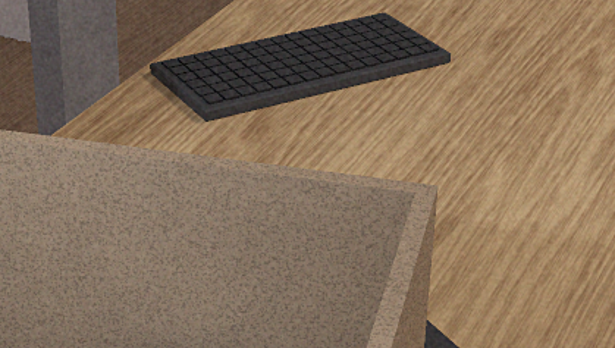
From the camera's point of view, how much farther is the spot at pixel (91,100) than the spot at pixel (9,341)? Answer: Approximately 1.58 meters.
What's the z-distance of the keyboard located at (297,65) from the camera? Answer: Approximately 1.51 meters.
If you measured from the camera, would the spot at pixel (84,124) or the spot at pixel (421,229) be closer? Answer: The spot at pixel (421,229).
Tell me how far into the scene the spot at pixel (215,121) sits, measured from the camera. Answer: Approximately 1.43 meters.
